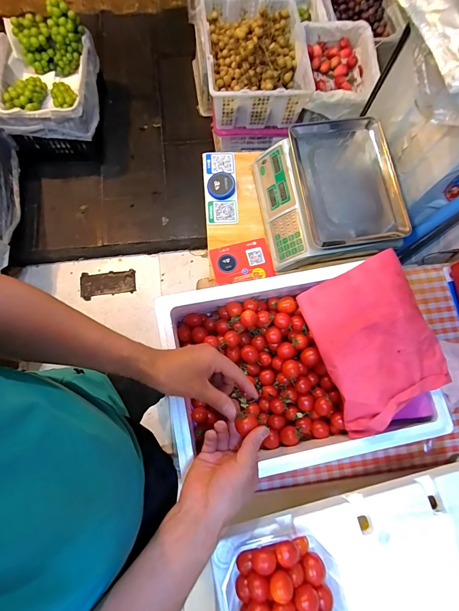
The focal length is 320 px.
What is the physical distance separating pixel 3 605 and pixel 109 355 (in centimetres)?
21.8

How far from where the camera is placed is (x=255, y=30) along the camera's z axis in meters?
1.136

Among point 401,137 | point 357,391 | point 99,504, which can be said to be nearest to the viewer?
point 99,504

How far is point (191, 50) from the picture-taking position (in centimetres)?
184.1

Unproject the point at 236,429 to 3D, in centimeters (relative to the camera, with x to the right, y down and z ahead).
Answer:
(0.9, 16.6, 42.7)

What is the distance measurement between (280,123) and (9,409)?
128.6 cm

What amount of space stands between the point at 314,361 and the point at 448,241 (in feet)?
1.890

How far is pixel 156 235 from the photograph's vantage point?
154.2cm

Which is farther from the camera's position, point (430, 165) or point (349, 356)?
point (430, 165)

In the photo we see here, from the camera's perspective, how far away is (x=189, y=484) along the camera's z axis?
381mm

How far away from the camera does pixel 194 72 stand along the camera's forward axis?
1750 mm

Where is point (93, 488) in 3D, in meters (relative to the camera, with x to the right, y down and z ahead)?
(-0.136, 0.184, 0.318)

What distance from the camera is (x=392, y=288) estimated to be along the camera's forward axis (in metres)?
0.505

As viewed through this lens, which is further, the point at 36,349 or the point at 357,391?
the point at 357,391

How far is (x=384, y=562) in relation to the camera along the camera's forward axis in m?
0.416

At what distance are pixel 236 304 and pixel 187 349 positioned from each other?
0.524ft

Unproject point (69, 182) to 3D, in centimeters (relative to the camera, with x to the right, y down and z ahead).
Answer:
(-79.2, -60.8, 157.2)

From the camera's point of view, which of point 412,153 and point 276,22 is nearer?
point 412,153

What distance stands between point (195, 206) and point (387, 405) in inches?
51.69

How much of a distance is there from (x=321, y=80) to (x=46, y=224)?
136.7cm

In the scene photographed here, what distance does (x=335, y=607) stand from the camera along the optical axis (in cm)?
38.9

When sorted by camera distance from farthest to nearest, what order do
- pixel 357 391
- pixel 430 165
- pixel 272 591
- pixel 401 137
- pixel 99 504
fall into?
1. pixel 401 137
2. pixel 430 165
3. pixel 357 391
4. pixel 272 591
5. pixel 99 504

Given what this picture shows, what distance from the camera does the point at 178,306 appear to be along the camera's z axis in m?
0.519
